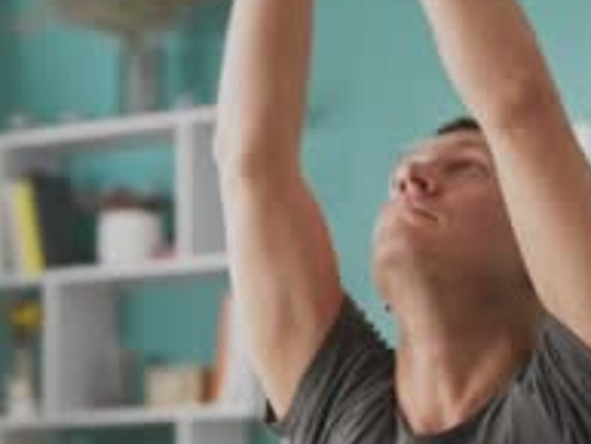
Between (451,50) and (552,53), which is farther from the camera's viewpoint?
(552,53)

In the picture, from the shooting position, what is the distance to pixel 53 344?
495 centimetres

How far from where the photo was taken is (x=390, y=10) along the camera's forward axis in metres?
4.77

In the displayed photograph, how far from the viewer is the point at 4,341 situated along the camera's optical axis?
5356 millimetres

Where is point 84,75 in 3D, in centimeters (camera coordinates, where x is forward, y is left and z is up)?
(529, 52, 36)

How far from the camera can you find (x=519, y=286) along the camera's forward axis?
117 cm

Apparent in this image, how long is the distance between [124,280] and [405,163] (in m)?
3.82

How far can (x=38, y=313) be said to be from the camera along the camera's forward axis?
5.13m

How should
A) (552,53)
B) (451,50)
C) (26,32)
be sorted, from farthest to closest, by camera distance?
1. (26,32)
2. (552,53)
3. (451,50)

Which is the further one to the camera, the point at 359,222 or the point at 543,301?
the point at 359,222

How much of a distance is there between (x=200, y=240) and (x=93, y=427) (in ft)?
1.94

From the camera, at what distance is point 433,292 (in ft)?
3.71

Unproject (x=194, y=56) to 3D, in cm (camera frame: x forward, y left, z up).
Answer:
(511, 24, 39)

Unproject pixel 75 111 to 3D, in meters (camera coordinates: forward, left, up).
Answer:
(5.27, 0.54, 0.27)

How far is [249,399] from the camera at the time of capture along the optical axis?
462 centimetres

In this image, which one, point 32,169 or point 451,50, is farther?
point 32,169

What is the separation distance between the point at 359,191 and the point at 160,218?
0.56 meters

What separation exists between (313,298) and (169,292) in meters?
3.88

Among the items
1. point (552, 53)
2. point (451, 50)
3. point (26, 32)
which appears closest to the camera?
point (451, 50)

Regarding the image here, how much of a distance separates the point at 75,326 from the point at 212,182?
19.0 inches

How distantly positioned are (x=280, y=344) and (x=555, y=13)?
3.43 meters

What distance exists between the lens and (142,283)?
507 centimetres

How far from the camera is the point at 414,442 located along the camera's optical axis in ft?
3.52
